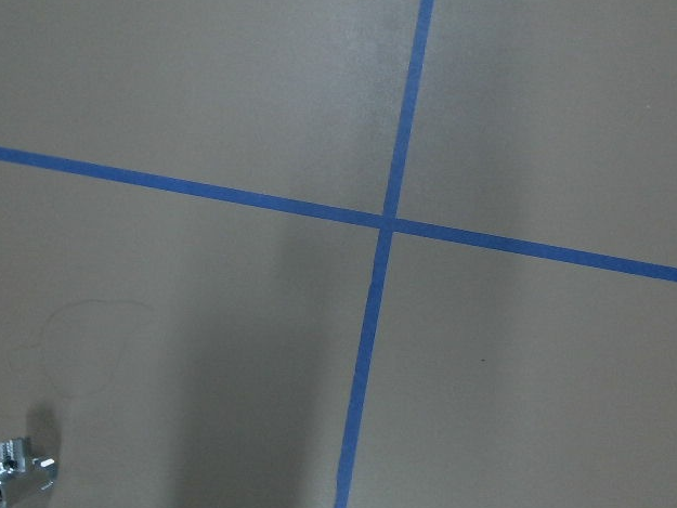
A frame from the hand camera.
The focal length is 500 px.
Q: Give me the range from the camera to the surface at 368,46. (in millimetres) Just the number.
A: 383
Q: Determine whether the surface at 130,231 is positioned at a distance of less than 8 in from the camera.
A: no
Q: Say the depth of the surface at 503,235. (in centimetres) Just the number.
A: 36.2
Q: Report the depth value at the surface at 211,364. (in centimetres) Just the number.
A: 35.3
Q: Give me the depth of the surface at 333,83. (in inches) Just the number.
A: 14.9
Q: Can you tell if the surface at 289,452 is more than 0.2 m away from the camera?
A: yes
